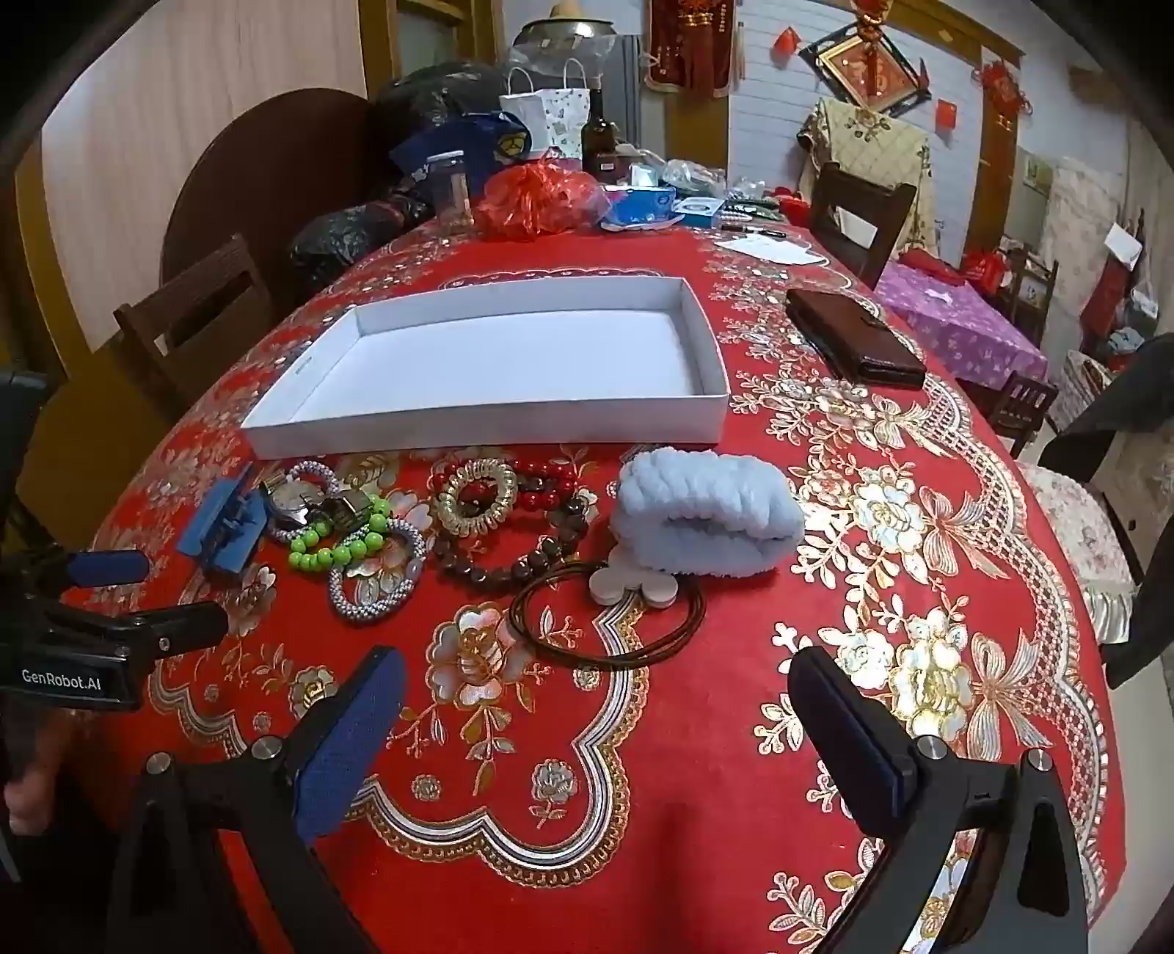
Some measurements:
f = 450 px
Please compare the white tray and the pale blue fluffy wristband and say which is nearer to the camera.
the pale blue fluffy wristband
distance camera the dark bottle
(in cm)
75.7 centimeters
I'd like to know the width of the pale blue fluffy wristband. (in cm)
5.1 centimeters
